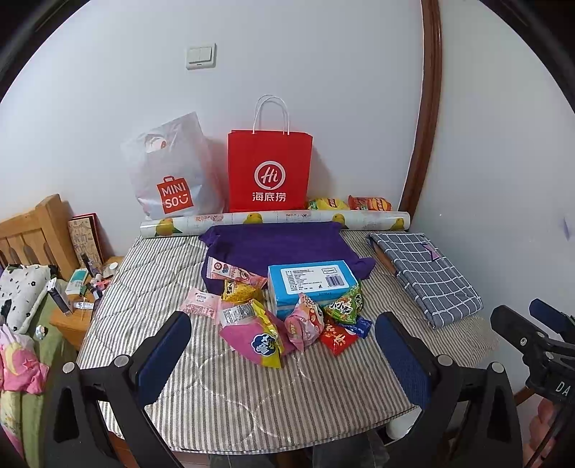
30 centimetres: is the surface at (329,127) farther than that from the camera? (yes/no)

Yes.

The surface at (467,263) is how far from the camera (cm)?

54.2 centimetres.

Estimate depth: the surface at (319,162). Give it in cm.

70.1 centimetres.

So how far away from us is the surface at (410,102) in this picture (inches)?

23.1 inches.

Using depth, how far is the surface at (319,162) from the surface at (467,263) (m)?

0.617 metres.

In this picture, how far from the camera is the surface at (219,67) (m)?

0.459 metres.

